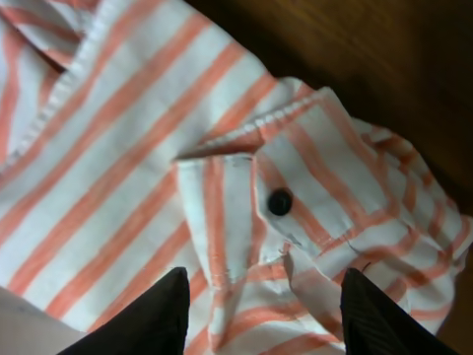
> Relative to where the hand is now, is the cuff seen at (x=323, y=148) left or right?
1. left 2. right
2.
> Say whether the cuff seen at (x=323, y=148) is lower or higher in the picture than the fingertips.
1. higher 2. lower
1.
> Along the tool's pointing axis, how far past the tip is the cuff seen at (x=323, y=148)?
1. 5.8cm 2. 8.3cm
2.
